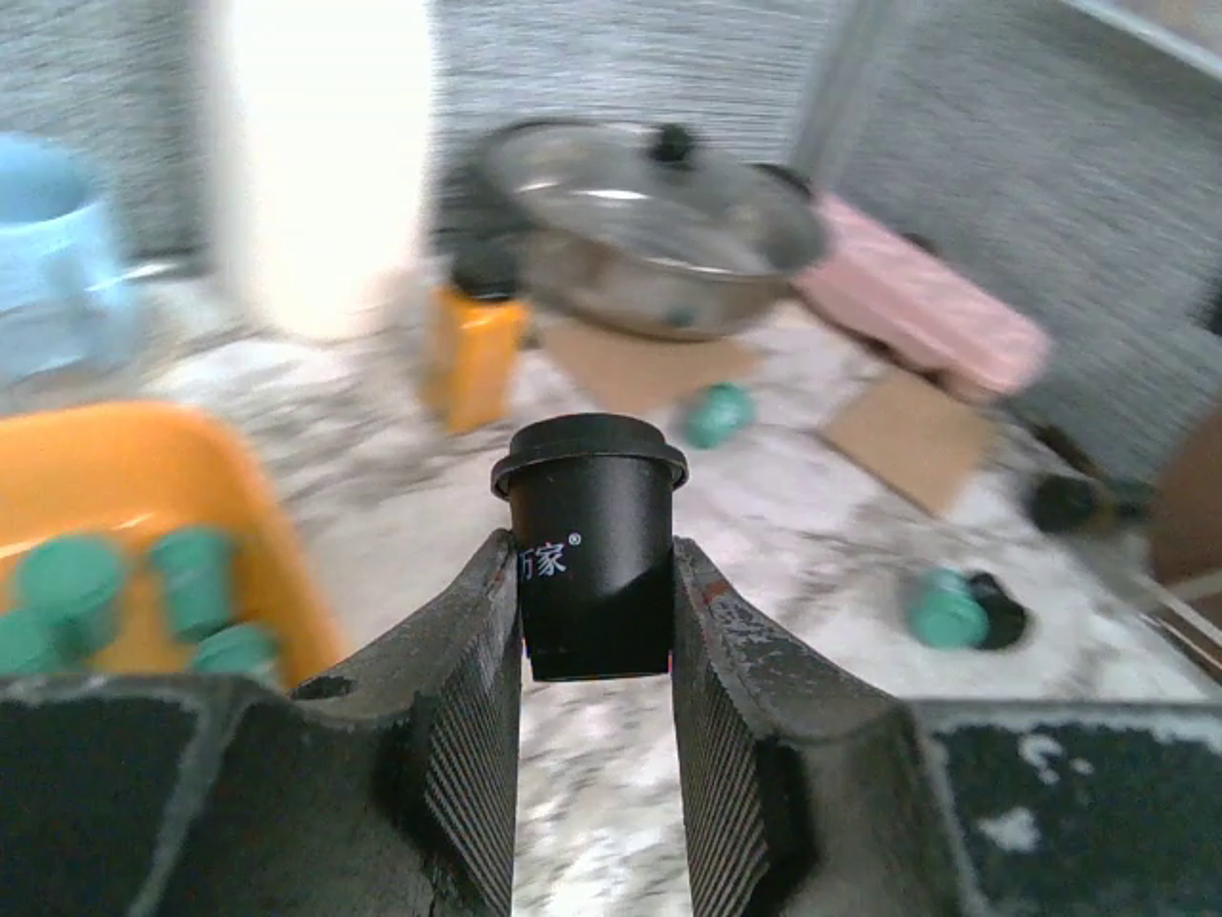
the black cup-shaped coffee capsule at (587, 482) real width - 1.1 in
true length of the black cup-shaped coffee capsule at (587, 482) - 1.8 in
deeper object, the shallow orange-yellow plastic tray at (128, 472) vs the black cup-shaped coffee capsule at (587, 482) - The shallow orange-yellow plastic tray
